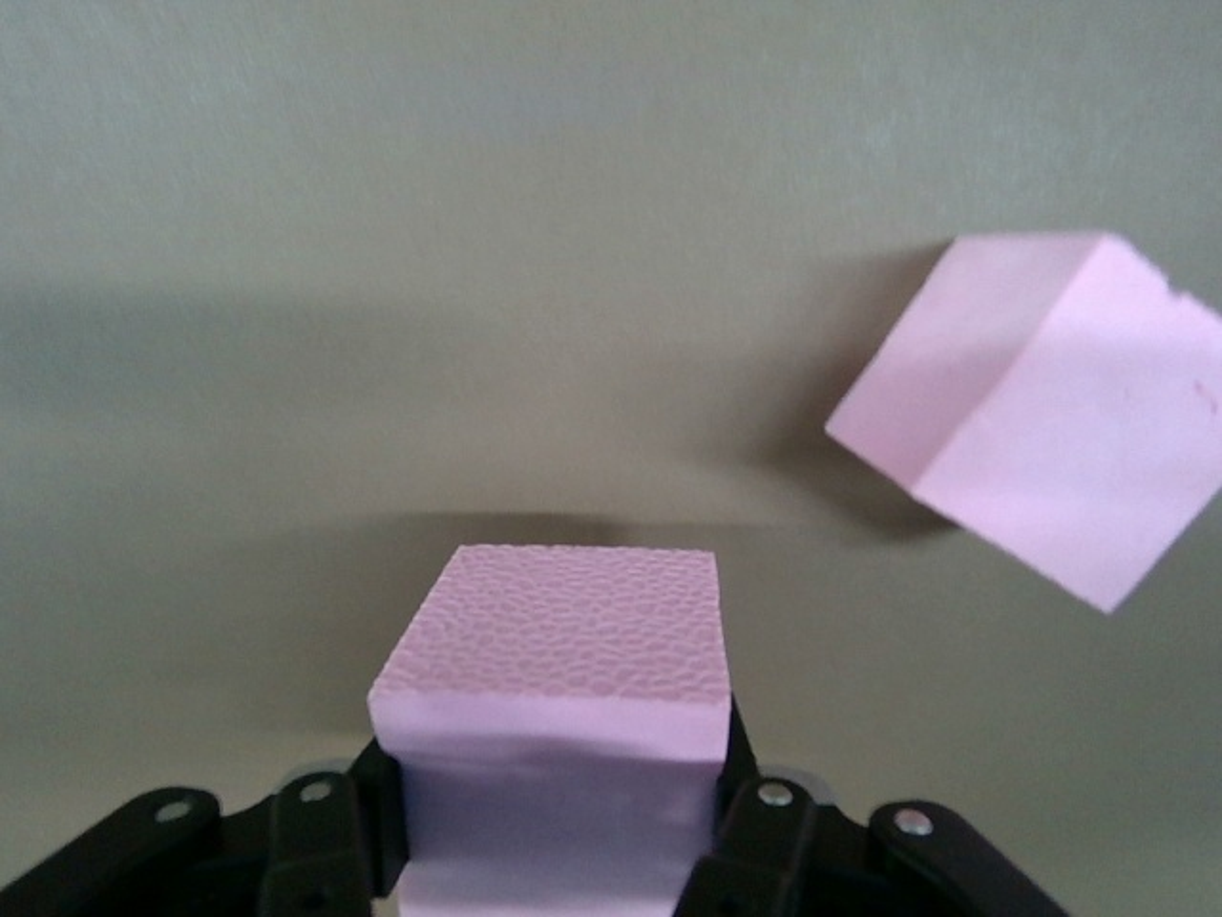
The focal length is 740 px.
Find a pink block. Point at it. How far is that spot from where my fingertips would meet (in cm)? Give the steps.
Where the fingertips would meet: at (570, 746), depth ≈ 16.4 cm
Pink block: at (1037, 400), depth ≈ 15.2 cm
Ahead = object depth - fingertip depth = 15.2 - 16.4 = -1.2 cm
Right of the fingertips ≈ 9.8 cm
Down from the fingertips ≈ -7.6 cm
Distance = √(ahead² + right² + down²) = √((-1.2)² + 9.8² + (-7.6)²) = 12.5 cm
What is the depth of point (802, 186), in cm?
19.3
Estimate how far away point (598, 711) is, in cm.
11.6
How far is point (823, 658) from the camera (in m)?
0.232
